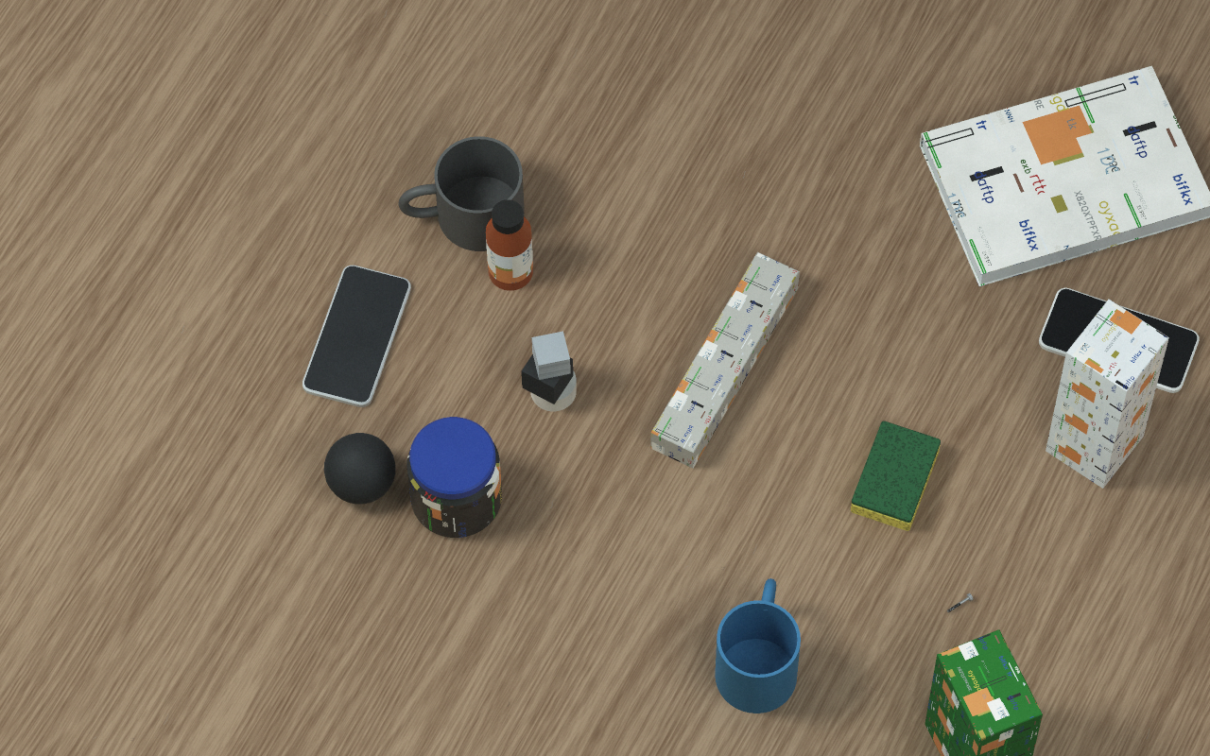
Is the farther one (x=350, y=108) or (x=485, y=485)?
(x=350, y=108)

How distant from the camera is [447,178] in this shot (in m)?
3.909

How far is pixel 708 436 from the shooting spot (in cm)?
379.8

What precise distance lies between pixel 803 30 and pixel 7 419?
2.869 feet

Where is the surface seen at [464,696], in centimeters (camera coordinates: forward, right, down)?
(369.6, -12.8, 29.2)

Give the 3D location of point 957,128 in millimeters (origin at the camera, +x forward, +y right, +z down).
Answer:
(3935, 343, -243)

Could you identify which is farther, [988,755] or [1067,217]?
[1067,217]

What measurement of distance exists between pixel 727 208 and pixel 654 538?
1.178 feet

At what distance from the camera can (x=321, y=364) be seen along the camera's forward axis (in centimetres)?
384.2

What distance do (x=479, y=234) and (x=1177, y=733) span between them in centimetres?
81.4

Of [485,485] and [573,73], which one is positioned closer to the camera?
[485,485]

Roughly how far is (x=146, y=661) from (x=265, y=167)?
529 millimetres

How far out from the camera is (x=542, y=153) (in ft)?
12.974

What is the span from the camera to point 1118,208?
12.775 ft

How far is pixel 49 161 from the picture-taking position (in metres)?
3.954

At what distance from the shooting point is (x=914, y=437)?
149.01 inches

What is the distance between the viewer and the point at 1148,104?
3.946 metres
